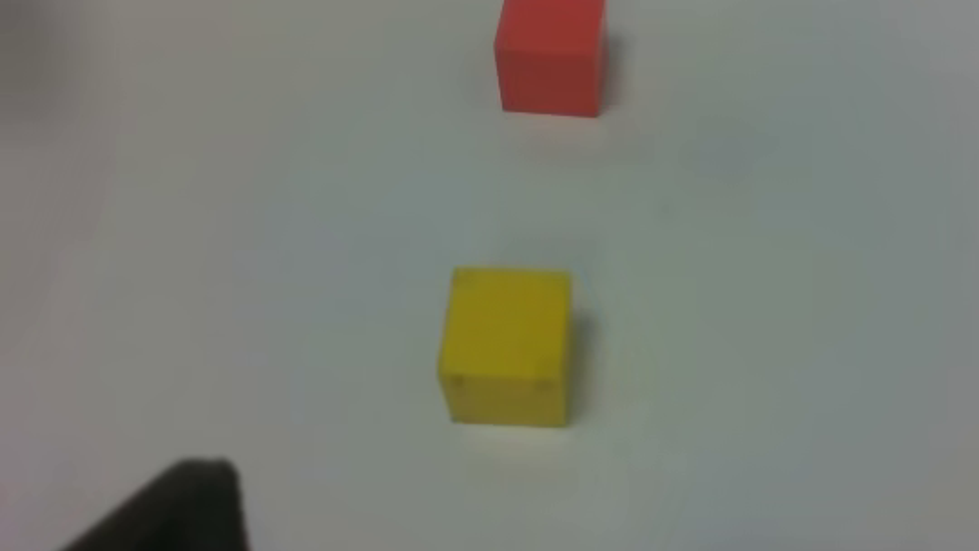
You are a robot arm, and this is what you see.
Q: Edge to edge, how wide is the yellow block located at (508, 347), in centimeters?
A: 4.3 centimeters or so.
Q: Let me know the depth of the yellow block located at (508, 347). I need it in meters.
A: It's 0.362 meters away.
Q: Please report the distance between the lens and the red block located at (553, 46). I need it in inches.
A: I'd estimate 17.2 inches.
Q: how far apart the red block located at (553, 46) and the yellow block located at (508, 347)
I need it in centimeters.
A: They're about 13.5 centimeters apart.
